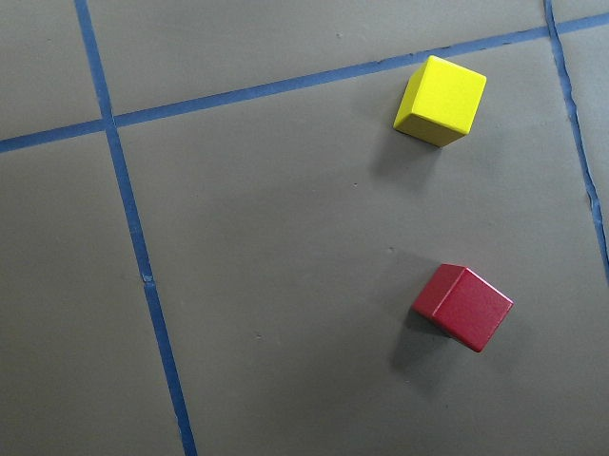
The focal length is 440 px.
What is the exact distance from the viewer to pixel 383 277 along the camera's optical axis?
1.260ft

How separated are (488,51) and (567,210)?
0.160 m

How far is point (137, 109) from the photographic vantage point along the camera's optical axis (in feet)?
1.208

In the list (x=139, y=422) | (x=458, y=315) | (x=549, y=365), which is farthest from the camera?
(x=549, y=365)

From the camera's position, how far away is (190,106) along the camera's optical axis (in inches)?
14.65

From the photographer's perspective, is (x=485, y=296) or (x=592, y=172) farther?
(x=592, y=172)

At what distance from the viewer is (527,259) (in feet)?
1.299

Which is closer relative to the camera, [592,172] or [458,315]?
[458,315]

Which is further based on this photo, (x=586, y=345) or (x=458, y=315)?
(x=586, y=345)

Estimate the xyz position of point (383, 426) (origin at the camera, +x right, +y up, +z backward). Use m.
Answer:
(0.068, -0.169, -0.382)

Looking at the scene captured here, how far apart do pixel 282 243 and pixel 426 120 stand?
0.153 meters

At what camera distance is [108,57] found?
0.367 m

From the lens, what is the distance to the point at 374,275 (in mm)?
383

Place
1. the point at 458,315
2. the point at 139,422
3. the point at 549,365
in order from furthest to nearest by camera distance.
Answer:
the point at 549,365 → the point at 139,422 → the point at 458,315

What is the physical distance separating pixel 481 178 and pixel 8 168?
0.399 meters

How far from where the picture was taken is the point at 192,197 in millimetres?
371

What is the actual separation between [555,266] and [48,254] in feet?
1.433

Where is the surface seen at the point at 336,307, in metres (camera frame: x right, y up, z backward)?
(0.027, -0.066, -0.380)

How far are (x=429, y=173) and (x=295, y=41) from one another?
0.163 meters

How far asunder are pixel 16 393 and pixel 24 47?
0.283 metres

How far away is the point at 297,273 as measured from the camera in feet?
1.239

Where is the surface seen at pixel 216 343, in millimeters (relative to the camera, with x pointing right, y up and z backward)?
(-74, -95, -371)

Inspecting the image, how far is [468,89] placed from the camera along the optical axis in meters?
0.343
